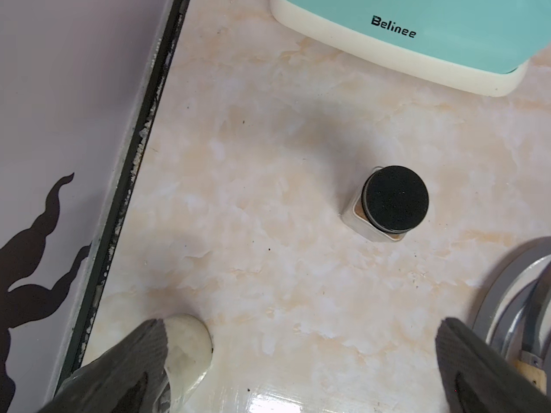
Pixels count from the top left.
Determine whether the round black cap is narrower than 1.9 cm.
No
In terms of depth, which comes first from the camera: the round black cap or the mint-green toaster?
round black cap
